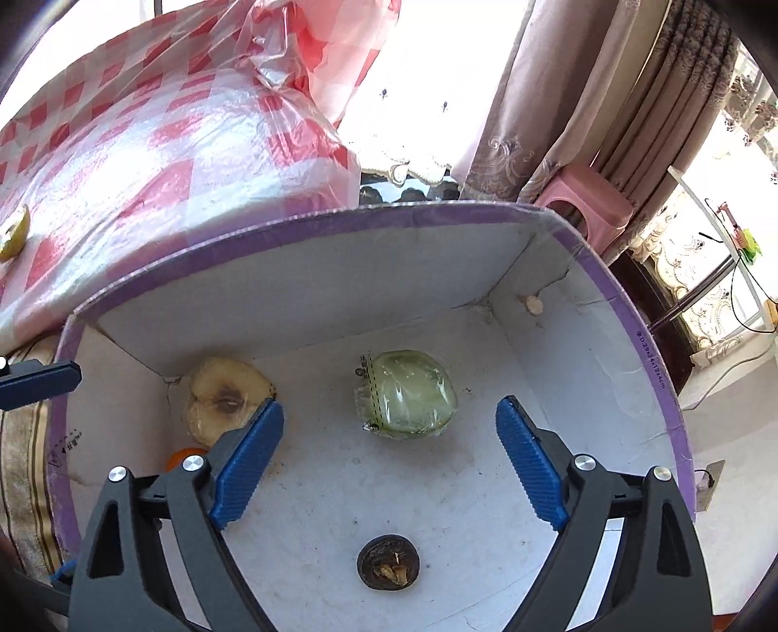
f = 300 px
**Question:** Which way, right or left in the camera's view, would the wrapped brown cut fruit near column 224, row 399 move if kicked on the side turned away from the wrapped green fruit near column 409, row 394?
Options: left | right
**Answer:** right

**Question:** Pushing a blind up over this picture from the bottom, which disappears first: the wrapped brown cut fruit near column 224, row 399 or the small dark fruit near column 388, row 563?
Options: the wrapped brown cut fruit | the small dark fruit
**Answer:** the small dark fruit

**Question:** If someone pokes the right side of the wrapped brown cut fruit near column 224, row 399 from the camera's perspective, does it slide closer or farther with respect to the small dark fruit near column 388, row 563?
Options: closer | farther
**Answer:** farther

